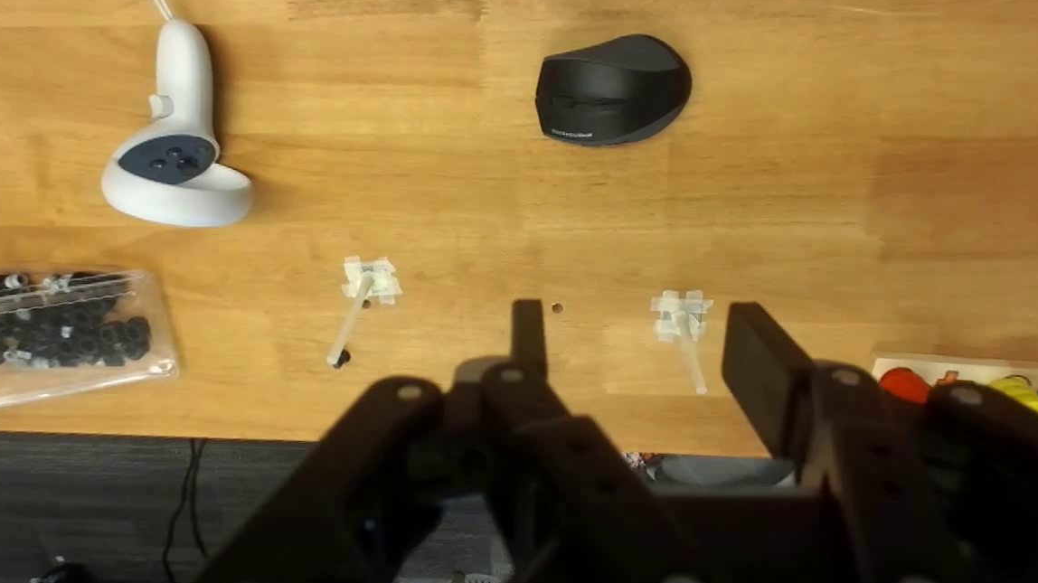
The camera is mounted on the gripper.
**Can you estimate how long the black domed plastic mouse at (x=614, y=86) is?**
~10.4 cm

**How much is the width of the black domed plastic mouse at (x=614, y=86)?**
~6.6 cm

